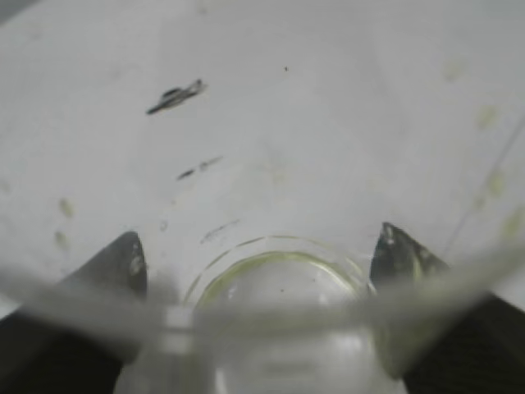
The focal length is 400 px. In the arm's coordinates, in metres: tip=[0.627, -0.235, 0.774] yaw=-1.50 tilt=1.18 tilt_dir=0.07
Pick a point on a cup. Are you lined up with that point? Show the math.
Cup: pixel (280, 279)
Where the gripper would land if lowered vertically: (260, 278)
Gap right in the image: about 0.006 m
Gap up in the image: about 0.000 m
Image right, in the arm's axes = (cos(yaw), sin(yaw)) = (cos(-1.50), sin(-1.50)) = (0.071, -0.997)
Image up, in the arm's axes = (-sin(yaw), cos(yaw)) = (0.997, 0.071)
Move = gap right * image right + gap up * image up = 0.006 * (0.071, -0.997) + 0.000 * (0.997, 0.071) = (0.000, -0.006) m
Target = tip + move = (0.627, -0.235) + (0.000, -0.006) = (0.627, -0.241) m
Length of the move = sqrt(0.000^2 + (-0.006)^2) = 0.006 m
Lined up (within 0.02 m)? 0.006 < 0.02, so yes
